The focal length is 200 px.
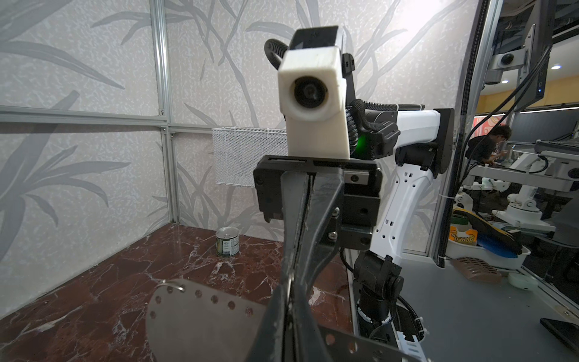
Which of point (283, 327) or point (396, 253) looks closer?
point (283, 327)

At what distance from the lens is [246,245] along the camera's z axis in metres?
0.713

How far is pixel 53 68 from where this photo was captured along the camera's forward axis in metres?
0.493

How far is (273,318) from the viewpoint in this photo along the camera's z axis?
2.82 inches

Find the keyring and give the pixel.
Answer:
(180, 287)

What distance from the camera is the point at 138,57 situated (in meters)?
0.694

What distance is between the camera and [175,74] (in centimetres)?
78.2

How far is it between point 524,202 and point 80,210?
1.734 m

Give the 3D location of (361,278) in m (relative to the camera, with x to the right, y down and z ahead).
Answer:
(0.152, 0.192, 0.425)

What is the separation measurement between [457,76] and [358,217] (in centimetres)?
69.6

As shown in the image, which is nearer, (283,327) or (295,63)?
(283,327)

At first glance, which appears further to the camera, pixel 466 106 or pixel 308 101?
pixel 466 106

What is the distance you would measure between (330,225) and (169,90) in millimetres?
883

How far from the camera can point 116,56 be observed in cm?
62.8

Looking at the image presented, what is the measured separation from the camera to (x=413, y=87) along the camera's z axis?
631 millimetres

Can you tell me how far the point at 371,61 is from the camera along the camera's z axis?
2.103 ft

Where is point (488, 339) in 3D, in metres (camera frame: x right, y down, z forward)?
(0.423, 0.315, 0.429)

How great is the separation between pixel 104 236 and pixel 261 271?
50.7cm
